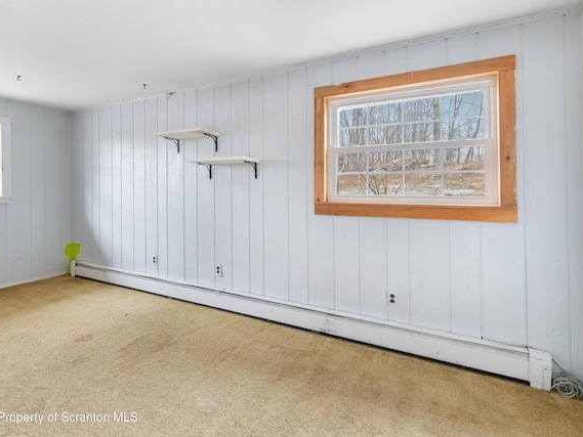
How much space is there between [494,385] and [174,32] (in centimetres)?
306

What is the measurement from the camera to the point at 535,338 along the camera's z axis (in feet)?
6.56

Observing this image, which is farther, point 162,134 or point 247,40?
point 162,134

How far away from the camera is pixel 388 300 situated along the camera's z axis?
2.40 metres

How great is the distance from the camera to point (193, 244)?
10.8ft

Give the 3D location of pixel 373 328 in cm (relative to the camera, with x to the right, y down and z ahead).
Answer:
(62, 83, 237)

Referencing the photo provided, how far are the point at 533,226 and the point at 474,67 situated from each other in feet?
3.64

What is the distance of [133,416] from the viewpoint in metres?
1.56

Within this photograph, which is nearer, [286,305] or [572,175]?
[572,175]

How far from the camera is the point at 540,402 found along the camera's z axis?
69.0 inches

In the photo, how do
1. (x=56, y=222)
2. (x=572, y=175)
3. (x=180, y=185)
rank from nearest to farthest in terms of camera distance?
1. (x=572, y=175)
2. (x=180, y=185)
3. (x=56, y=222)

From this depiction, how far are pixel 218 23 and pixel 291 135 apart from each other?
3.33ft

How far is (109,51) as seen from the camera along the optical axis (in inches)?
94.5

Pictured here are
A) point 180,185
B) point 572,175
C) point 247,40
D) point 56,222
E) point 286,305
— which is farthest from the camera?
point 56,222

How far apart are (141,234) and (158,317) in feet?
3.99

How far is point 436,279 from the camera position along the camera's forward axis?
88.8 inches

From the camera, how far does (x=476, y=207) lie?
2114mm

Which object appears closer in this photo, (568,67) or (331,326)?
(568,67)

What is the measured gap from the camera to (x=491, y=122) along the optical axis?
214cm

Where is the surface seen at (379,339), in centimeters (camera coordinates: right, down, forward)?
(66, 90, 235)

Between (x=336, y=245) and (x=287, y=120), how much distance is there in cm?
117

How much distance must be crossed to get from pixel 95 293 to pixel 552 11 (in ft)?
15.1

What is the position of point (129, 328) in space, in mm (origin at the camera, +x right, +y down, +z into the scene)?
(-1376, 930, 2610)
